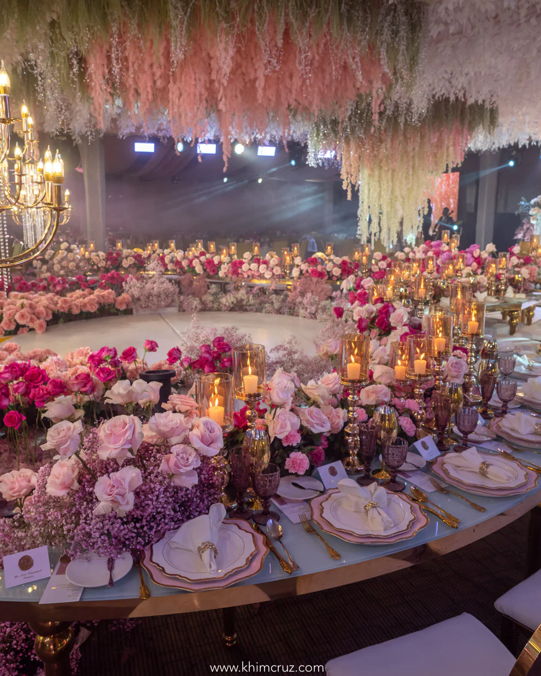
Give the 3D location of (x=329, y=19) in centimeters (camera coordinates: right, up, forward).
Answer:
(29, 159, 256)

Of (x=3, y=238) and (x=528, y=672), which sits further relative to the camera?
(x=3, y=238)

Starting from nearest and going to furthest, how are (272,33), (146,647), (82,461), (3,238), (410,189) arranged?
(82,461) → (146,647) → (272,33) → (3,238) → (410,189)

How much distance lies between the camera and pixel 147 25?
2.58 metres

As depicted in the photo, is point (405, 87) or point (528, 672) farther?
point (405, 87)

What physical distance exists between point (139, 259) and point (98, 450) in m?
5.42

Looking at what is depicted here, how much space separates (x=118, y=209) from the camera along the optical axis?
13973 mm

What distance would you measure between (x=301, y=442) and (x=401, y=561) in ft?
1.67

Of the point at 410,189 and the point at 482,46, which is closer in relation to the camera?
the point at 482,46

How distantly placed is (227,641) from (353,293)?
2.32 m

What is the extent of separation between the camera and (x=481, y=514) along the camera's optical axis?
1303mm

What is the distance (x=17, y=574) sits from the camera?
1.05 metres

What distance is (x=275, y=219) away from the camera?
1575 centimetres

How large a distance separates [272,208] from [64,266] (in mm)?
10369

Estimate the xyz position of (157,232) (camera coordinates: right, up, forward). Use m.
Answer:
(-3.22, 3.00, 14.49)

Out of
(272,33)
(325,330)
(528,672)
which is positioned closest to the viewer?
(528,672)

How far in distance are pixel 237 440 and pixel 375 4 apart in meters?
2.40

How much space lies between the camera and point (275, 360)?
2.91 metres

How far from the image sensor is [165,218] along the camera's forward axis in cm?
1460

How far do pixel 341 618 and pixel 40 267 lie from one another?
5.91m

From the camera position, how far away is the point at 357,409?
5.46ft

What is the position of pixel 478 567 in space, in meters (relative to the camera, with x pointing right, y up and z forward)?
(0.89, -0.98, 2.19)

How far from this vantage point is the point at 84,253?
6.66m
